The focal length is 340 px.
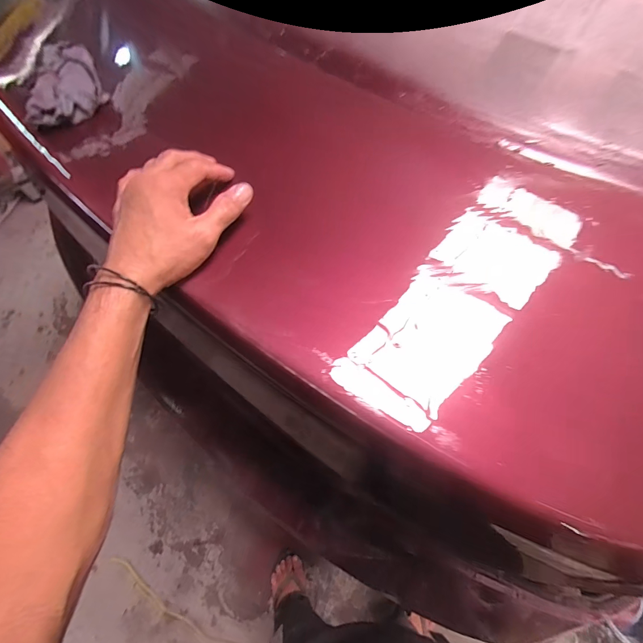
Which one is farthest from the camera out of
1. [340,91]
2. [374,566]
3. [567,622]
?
[374,566]

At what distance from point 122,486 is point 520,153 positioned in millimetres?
1440

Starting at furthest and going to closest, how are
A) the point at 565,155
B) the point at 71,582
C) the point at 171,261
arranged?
the point at 565,155 → the point at 171,261 → the point at 71,582

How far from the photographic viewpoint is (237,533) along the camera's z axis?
1.13 metres

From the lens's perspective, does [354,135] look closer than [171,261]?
No

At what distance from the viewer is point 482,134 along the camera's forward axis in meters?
0.37

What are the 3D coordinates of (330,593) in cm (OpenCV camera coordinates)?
(2.8, 87.9, 108.4)

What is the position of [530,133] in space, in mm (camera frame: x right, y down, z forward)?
(223, -200, 358)

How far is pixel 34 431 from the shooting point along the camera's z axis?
0.22m

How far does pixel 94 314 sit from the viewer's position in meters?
0.25

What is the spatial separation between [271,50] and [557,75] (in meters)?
0.33

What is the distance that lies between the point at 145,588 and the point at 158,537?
0.14 meters

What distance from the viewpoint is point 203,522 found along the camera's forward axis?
1.20 m

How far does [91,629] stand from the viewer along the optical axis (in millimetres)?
985

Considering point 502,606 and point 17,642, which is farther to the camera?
point 502,606

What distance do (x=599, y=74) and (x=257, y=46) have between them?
1.287 feet

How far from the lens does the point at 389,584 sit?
22.38 inches

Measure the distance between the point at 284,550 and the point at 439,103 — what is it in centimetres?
127.1

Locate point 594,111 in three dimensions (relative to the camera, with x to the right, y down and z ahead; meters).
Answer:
(0.283, -0.217, 0.348)

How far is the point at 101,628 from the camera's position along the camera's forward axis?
99.3cm

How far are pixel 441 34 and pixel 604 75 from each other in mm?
174

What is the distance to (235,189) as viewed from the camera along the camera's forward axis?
316 millimetres
